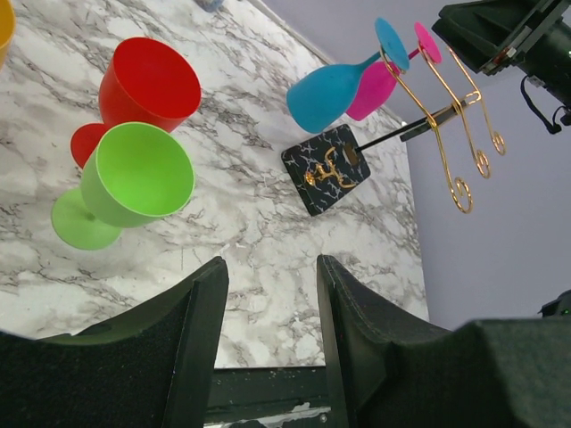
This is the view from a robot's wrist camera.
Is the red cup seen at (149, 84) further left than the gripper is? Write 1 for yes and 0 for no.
1
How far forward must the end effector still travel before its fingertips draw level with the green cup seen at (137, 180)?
6.8 in.
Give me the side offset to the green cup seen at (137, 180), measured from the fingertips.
5.6 in left.
